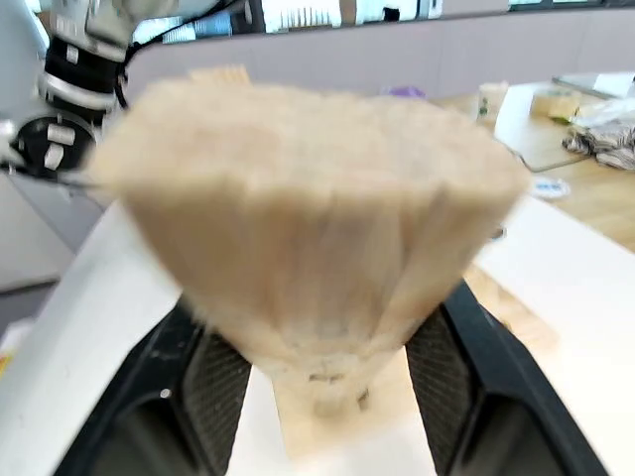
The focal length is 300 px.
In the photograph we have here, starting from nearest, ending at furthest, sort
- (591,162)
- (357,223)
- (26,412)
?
(357,223) < (26,412) < (591,162)

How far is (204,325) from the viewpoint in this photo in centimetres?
6.3

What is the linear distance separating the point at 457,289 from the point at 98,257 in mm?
527

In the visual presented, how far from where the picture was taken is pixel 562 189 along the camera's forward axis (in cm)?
48.3

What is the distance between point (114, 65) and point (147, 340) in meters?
0.340

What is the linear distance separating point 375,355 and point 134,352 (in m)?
0.053

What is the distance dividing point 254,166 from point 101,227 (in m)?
0.591

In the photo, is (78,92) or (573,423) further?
(78,92)

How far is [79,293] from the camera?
15.25 inches

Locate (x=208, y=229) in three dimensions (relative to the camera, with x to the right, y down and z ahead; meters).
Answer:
(-0.021, -0.003, 0.053)

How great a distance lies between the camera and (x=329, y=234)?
0.054 m

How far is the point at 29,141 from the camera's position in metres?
0.286

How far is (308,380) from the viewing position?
0.081 meters

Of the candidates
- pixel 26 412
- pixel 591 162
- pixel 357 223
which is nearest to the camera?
pixel 357 223

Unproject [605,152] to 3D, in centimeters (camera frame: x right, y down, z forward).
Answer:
(53.7, -17.9, 57.1)

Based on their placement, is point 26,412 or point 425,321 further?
point 26,412

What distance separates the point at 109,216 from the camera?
0.541 metres

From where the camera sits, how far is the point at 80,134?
300 millimetres

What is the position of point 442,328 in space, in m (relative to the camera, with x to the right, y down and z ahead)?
(0.024, 0.017, 0.062)

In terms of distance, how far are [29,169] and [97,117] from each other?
85mm

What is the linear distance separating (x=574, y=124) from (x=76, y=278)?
0.974 metres

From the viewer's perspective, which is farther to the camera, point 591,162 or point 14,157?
point 591,162

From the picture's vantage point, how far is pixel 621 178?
0.502m
